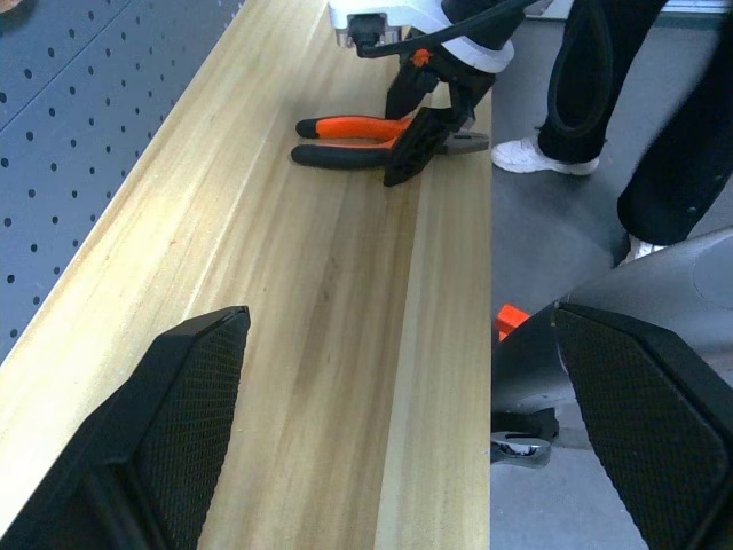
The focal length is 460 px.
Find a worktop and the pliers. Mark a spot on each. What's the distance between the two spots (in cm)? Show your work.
Worktop: pixel (299, 288), depth ≈ 32.4 cm
Pliers: pixel (351, 126), depth ≈ 37.3 cm
Difference across the image ≈ 13.6 cm
Depth difference = 37.3 − 32.4 = 4.9 cm
Distance = √(difference across the image² + depth difference²) = √(13.6² + 4.9²) = 14.5 cm
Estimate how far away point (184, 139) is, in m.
0.404
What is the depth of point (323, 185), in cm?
37.8
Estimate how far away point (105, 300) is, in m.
0.310
